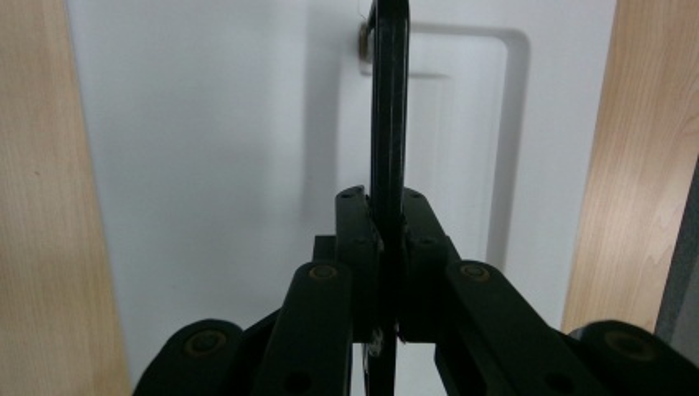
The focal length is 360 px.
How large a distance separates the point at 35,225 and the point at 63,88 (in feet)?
0.312

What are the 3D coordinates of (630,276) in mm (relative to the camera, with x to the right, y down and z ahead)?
(270, 75, 340)

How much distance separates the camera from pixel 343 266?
0.246ft

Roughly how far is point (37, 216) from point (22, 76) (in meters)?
0.091

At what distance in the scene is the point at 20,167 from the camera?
0.233m

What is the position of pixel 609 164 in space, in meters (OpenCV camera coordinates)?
(0.226, -0.029, 0.308)

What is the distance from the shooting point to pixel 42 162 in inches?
9.23

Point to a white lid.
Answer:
(205, 165)

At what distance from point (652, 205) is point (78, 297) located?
48.3 cm

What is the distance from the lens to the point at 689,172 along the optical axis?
0.324 meters

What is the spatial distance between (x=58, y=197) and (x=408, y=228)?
0.858 ft

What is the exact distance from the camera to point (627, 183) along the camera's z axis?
12.44 inches

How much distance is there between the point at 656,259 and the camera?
34.1cm

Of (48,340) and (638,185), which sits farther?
(638,185)

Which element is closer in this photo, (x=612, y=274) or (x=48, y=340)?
(x=48, y=340)

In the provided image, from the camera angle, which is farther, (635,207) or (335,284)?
(635,207)

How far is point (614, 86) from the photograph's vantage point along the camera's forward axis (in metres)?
0.293

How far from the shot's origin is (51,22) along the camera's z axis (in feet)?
0.717
